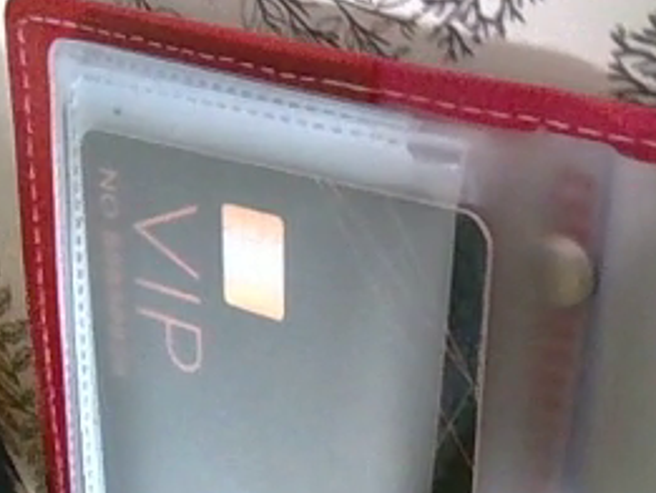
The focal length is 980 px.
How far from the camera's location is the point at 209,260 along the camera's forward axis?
0.12m

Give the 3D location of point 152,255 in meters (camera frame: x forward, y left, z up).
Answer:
(0.124, 0.021, -0.001)

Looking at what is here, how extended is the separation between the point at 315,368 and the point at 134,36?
0.04m

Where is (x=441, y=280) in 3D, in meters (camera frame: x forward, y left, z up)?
(0.096, -0.011, -0.003)

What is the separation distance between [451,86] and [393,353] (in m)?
0.03

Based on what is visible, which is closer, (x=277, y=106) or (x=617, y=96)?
(x=617, y=96)

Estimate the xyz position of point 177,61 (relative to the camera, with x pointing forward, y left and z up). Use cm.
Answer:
(11.5, 1.7, 2.1)

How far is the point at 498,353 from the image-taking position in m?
0.09

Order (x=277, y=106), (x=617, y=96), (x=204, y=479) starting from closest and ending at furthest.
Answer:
(x=617, y=96) → (x=277, y=106) → (x=204, y=479)

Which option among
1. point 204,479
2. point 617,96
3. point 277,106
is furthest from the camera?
point 204,479

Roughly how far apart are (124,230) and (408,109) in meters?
0.05

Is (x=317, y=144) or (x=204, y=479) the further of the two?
(x=204, y=479)

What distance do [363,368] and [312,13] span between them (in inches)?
1.49

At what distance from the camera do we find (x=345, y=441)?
4.32 inches

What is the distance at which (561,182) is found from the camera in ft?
0.28

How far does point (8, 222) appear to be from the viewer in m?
0.15

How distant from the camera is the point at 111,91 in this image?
0.399 feet

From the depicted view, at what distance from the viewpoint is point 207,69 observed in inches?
4.45

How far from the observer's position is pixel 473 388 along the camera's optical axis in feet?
0.32

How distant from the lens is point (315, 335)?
0.357 ft

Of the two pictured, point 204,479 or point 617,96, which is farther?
point 204,479

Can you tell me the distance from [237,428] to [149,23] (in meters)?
0.05

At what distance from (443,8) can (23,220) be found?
74 mm
